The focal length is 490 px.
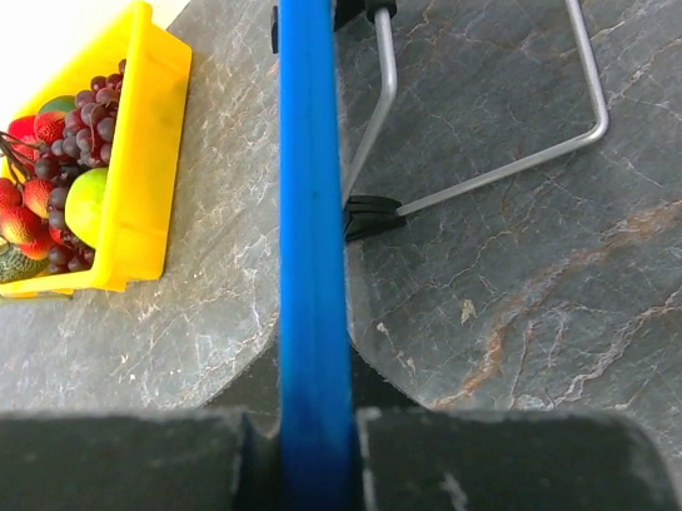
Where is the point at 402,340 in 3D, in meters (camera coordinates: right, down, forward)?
(0.030, 0.042, 0.244)

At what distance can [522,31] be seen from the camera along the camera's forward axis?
23.3 cm

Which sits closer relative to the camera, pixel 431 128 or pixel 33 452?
pixel 33 452

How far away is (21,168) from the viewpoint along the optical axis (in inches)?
18.89

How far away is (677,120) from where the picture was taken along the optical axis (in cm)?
18.5

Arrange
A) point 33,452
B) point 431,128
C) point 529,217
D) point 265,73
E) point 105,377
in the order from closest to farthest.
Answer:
point 33,452
point 529,217
point 431,128
point 265,73
point 105,377

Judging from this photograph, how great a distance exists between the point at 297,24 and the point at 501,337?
0.17 m

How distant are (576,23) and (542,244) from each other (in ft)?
0.32

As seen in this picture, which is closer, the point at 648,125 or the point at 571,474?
the point at 571,474

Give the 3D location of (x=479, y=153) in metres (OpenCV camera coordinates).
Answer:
(0.066, -0.048, 0.236)

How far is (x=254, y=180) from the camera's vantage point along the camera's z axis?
35.0 centimetres

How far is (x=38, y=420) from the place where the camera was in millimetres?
34

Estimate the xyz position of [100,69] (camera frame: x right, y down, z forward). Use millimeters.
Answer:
(-246, -190, 489)

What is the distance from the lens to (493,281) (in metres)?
0.22

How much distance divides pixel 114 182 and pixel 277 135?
13.3cm

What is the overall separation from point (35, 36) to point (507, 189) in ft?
1.77

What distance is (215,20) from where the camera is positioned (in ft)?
1.43

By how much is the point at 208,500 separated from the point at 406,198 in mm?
236

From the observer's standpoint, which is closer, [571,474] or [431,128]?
[571,474]

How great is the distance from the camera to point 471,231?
231mm

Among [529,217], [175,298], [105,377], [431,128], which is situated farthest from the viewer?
[105,377]

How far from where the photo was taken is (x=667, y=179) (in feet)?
0.60

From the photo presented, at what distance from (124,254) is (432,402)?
26.6 centimetres
